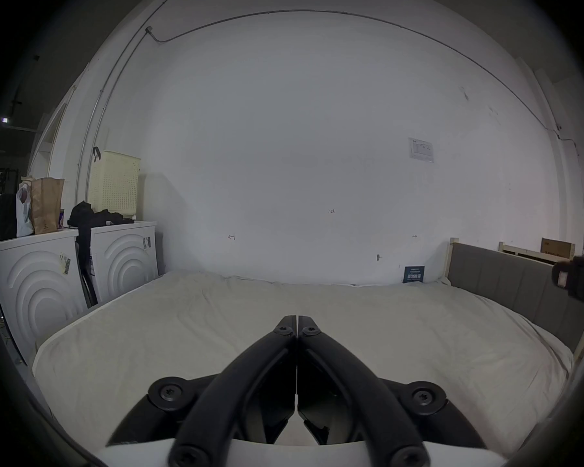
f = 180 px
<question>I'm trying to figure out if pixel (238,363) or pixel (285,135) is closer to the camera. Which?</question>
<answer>Pixel (238,363)</answer>
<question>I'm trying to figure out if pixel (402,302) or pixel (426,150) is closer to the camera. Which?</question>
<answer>Pixel (402,302)</answer>
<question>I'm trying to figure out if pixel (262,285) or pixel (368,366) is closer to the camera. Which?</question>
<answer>Pixel (368,366)</answer>
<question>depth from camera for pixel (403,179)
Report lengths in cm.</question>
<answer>106.3 cm</answer>
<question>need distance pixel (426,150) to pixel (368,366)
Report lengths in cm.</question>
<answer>139.0 cm</answer>
